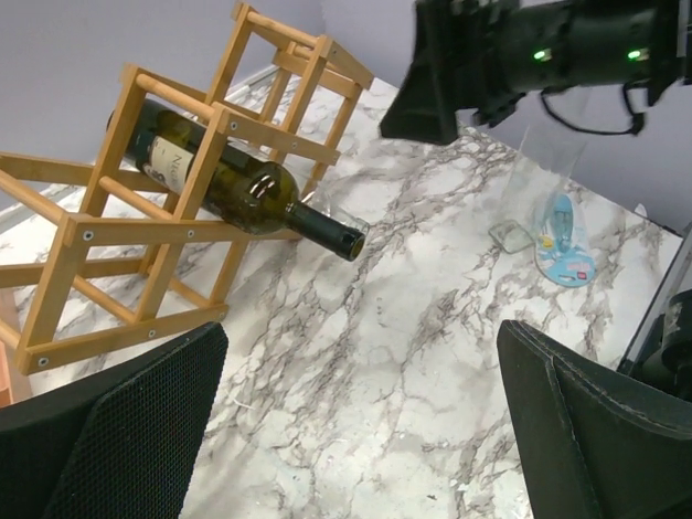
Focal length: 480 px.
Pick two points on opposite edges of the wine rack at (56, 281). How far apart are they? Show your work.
True size ≈ 23.5 cm
Opposite edges: (113, 114), (221, 319)
Size in the image = √((221 - 113)² + (319 - 114)²) = 232 px
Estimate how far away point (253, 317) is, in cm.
56.2
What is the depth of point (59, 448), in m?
0.071
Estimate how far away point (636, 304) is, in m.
0.618
